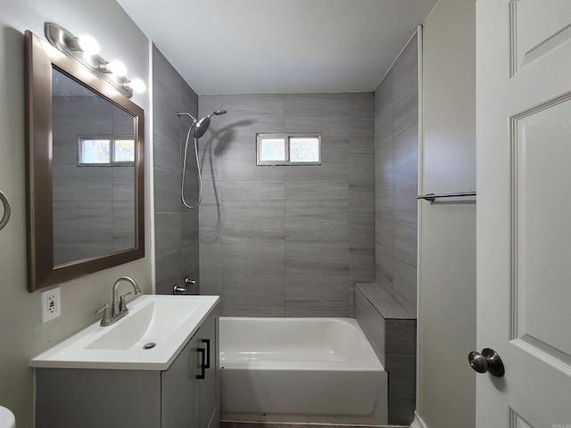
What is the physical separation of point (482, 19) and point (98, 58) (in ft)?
5.04

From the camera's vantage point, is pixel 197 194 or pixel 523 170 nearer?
pixel 523 170

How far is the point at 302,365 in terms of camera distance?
176 centimetres

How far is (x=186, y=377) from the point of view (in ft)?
3.53

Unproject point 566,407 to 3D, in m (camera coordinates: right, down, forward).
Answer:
(0.55, 0.38, 0.52)

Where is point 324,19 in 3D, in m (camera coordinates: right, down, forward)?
(0.23, -1.14, 1.54)

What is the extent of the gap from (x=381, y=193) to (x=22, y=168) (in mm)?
2242

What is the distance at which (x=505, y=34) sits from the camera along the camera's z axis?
668 millimetres

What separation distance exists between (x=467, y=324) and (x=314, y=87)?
2.10 metres

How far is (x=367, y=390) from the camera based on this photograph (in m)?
1.71

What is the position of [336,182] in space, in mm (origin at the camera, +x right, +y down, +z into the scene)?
(484, -299, 2490)

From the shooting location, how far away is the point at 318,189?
8.18 feet

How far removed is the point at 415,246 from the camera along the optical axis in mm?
1705

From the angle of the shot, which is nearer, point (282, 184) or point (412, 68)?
point (412, 68)

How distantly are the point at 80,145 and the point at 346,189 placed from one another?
1986 millimetres

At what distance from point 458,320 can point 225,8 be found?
2019 millimetres

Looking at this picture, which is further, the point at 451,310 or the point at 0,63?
the point at 451,310

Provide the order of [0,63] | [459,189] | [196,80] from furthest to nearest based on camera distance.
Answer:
[196,80] → [459,189] → [0,63]

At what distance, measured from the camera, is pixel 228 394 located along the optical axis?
5.76 ft

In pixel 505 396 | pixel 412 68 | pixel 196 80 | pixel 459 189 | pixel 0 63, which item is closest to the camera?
pixel 505 396

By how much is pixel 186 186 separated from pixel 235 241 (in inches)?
26.3

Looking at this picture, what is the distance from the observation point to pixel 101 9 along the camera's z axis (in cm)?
130

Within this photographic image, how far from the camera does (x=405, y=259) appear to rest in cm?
185
